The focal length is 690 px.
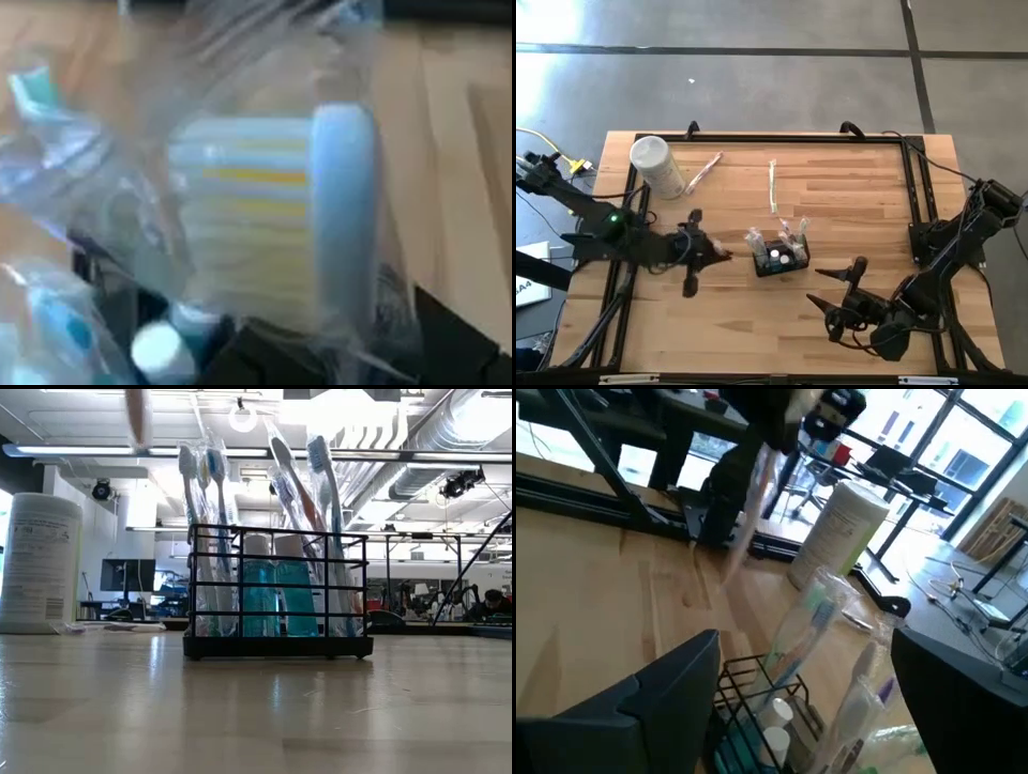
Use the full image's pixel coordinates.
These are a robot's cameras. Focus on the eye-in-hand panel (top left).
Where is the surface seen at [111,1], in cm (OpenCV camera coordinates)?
(-14.1, -18.7, 67.9)

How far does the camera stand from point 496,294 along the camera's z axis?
0.456 m

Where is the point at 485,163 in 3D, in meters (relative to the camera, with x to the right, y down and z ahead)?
(0.182, -0.023, 0.542)

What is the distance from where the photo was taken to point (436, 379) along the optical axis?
0.225 ft

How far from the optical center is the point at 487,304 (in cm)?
45.0

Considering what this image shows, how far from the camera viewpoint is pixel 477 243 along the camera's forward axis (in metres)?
0.487

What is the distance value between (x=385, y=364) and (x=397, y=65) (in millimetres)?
578

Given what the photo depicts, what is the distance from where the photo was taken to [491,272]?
0.469 meters

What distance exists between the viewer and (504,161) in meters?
0.546

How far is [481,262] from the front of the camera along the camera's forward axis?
47.4cm

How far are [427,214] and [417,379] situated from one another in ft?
1.462

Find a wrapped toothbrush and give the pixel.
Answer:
(323,229)

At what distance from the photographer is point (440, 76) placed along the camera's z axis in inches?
24.47
